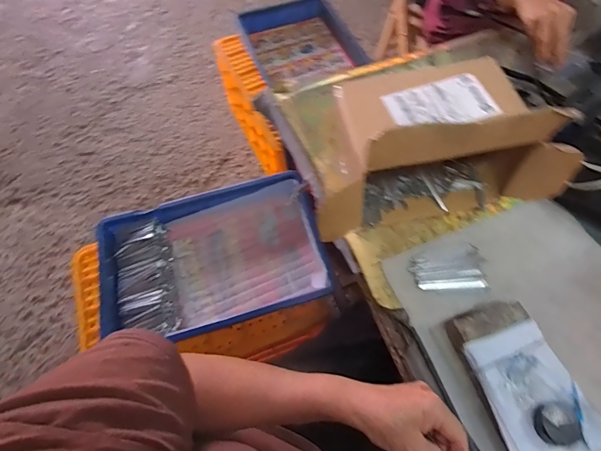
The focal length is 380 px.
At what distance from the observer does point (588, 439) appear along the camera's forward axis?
370mm

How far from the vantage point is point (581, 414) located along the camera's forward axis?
0.384m

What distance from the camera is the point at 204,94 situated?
1.398 meters

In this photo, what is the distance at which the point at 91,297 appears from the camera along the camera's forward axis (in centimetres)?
79.0

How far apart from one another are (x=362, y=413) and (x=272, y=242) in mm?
513

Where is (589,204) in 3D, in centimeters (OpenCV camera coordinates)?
(45.8, -3.4, 57.1)

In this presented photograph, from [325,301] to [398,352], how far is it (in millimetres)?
302

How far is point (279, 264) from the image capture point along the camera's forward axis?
2.656 feet

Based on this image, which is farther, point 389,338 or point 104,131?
point 104,131

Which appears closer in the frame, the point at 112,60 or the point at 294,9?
the point at 294,9

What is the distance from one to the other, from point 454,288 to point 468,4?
627mm

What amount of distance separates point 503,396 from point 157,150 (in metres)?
1.192

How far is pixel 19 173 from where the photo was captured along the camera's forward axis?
48.32 inches

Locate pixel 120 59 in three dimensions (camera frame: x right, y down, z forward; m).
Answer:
(-0.684, -0.635, 1.462)

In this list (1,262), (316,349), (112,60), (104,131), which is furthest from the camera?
(112,60)

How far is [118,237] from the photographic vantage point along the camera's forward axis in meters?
0.791

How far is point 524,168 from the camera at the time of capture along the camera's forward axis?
47.9cm

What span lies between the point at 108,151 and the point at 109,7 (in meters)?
0.741

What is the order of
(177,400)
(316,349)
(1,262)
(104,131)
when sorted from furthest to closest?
(104,131) → (1,262) → (316,349) → (177,400)

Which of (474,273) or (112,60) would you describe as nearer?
(474,273)

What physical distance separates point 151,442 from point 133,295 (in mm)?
543

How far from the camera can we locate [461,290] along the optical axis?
49.7cm

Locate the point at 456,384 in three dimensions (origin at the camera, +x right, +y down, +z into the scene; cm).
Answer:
(18.3, 18.5, 44.2)
